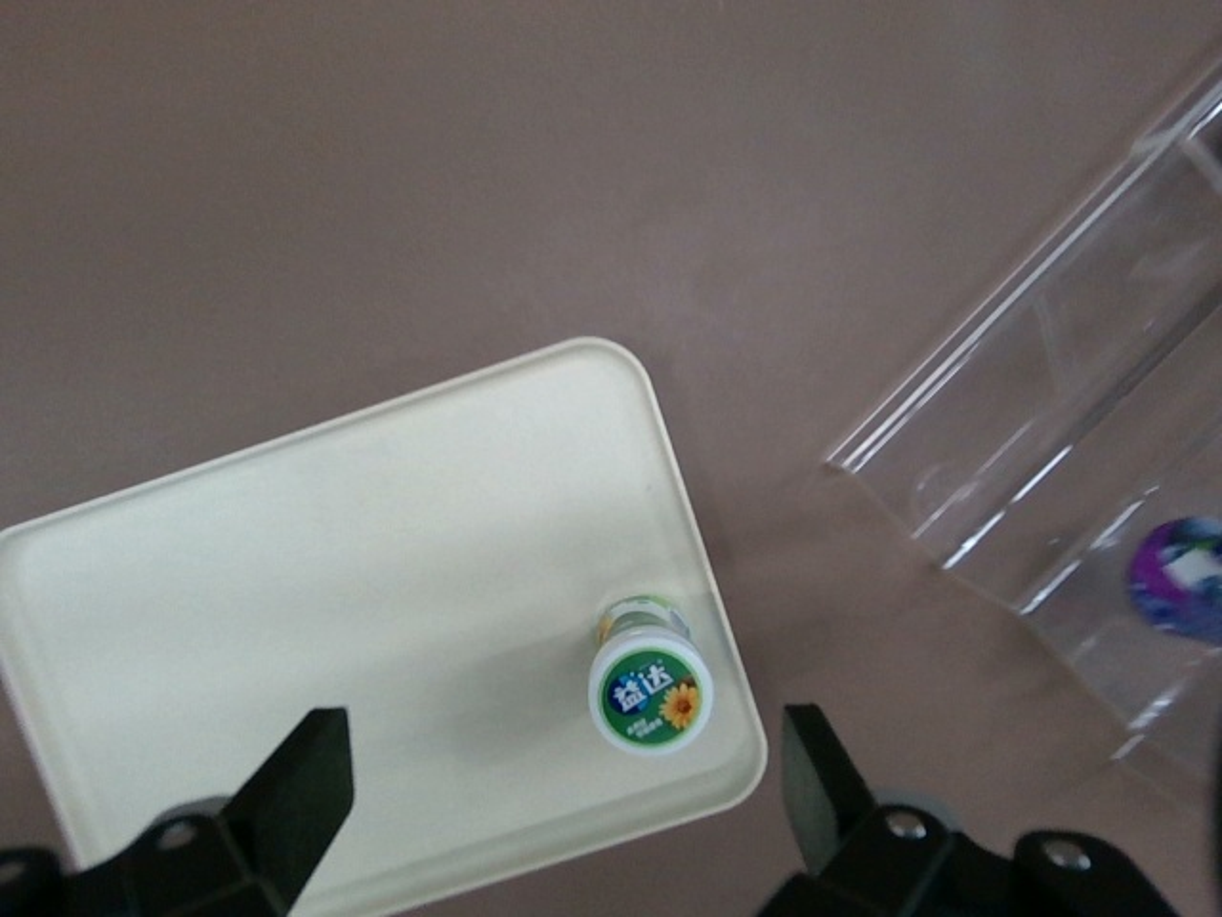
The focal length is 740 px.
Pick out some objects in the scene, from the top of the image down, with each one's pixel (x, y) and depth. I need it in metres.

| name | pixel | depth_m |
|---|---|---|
| clear plastic container | [1075, 413] | 0.394 |
| white tray | [436, 566] | 0.398 |
| white plastic bottle | [652, 692] | 0.332 |

